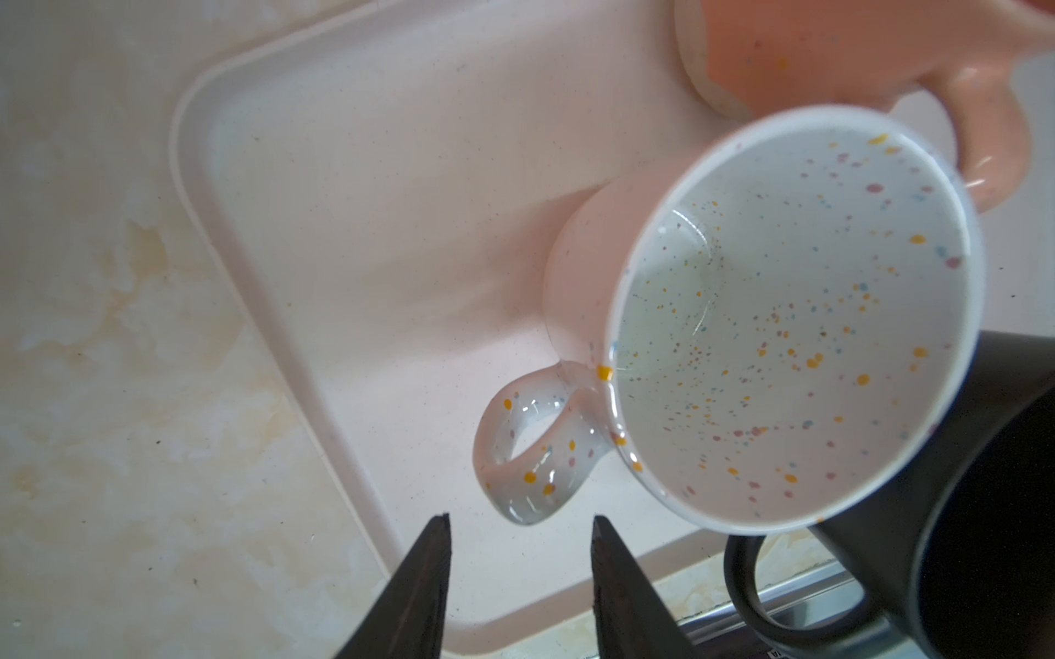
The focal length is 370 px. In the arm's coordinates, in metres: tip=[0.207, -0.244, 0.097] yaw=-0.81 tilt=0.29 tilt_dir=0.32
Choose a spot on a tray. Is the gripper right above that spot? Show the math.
Tray: pixel (390, 154)
Where the gripper would land: (500, 400)
Offset right in the image ≈ -0.042 m
Offset up in the image ≈ 0.101 m
Image right, in the arm's axes = (cos(yaw), sin(yaw)) = (cos(-0.81), sin(-0.81)) = (0.689, -0.724)
Image up, in the arm's axes = (-sin(yaw), cos(yaw)) = (0.724, 0.689)
Move = offset right · image right + offset up · image up = -0.042 · (0.689, -0.724) + 0.101 · (0.724, 0.689) = (0.044, 0.100) m
Goal = tip + move = (0.207, -0.244) + (0.044, 0.100) = (0.251, -0.144) m
Distance to move = √(0.044² + 0.100²) = 0.109 m
Lined up (within 0.02 m)? 0.109 ≥ 0.02, so no
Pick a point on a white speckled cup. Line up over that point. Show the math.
White speckled cup: pixel (679, 271)
Where the gripper would land: (500, 400)
Offset right in the image ≈ 0.083 m
Offset up in the image ≈ 0.057 m
Image right, in the arm's axes = (cos(yaw), sin(yaw)) = (cos(-0.81), sin(-0.81)) = (0.689, -0.724)
Image up, in the arm's axes = (-sin(yaw), cos(yaw)) = (0.724, 0.689)
Move = offset right · image right + offset up · image up = 0.083 · (0.689, -0.724) + 0.057 · (0.724, 0.689) = (0.098, -0.021) m
Goal = tip + move = (0.207, -0.244) + (0.098, -0.021) = (0.305, -0.265) m
Distance to move = √(0.098² + (-0.021)²) = 0.100 m
Lined up before moving (within 0.02 m)? 0.100 ≥ 0.02, so no
